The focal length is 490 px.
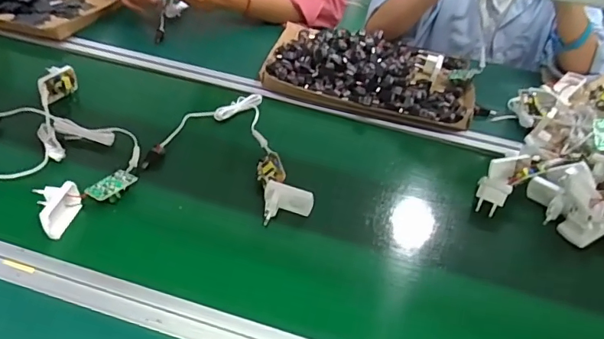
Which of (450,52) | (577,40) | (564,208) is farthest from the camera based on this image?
(450,52)

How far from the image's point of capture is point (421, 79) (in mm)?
914

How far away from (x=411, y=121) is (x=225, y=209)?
0.332m

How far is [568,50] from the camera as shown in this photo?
92.1 cm

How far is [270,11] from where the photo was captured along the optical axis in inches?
40.26

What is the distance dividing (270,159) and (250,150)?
10.5 centimetres

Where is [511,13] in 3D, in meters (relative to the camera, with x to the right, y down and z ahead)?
(0.455, -0.339, 1.055)

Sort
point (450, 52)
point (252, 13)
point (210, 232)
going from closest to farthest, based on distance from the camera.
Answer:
1. point (210, 232)
2. point (252, 13)
3. point (450, 52)

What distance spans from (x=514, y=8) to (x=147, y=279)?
3.015ft

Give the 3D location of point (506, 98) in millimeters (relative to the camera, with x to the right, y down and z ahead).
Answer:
(380, -131, 903)

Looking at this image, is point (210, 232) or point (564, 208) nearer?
point (564, 208)

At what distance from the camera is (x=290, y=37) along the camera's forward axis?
3.234 ft

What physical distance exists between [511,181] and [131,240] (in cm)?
52.9

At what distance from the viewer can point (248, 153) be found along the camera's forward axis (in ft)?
2.463

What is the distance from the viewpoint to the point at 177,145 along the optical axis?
702 mm

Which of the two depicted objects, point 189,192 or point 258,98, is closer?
point 189,192

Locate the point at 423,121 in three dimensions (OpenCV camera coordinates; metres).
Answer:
(0.198, -0.078, 0.795)

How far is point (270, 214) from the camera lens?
585 mm

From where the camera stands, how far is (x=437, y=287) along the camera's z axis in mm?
1031

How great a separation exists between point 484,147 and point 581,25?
0.327 m

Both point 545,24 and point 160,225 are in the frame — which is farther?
point 545,24

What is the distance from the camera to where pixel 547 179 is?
0.693m

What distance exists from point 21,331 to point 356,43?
0.666m
